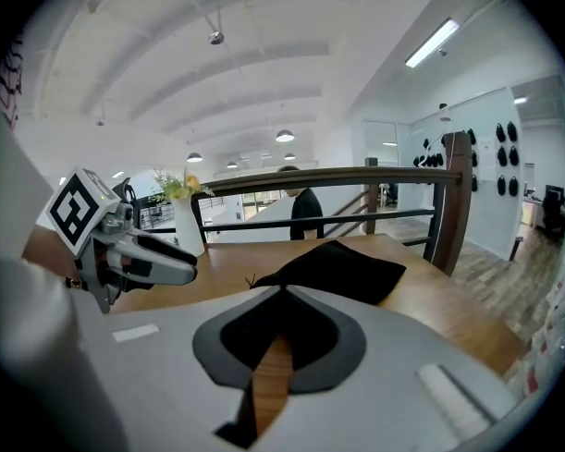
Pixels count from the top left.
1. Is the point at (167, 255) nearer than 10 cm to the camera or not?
no
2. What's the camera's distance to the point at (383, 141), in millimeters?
2698
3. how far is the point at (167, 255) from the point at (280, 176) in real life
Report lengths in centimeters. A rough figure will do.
55
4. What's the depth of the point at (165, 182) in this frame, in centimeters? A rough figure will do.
45
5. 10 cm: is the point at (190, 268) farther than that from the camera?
yes
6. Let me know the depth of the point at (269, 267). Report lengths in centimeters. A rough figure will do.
45
